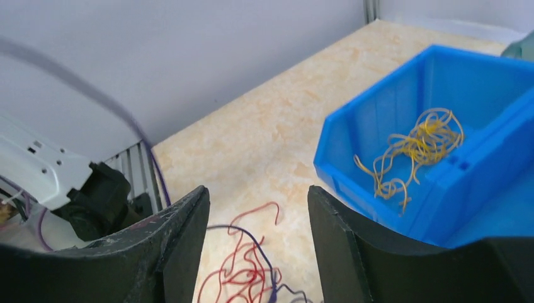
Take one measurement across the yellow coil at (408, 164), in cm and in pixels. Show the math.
True size ≈ 13.8 cm
Edge pixels: (374, 187), (463, 130)
Size in pixels = √((463 - 374)² + (187 - 130)²) = 106 px
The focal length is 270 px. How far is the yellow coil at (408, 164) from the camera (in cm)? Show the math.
Distance = focal length · true size / size in pixels = 270 · 13.8 / 106 = 35.2 cm
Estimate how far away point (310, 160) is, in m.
0.463
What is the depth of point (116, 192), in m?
0.387
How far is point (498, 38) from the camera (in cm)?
52.9
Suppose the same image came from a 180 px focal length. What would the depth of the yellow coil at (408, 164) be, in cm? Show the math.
Distance = focal length · true size / size in pixels = 180 · 13.8 / 106 = 23.4 cm
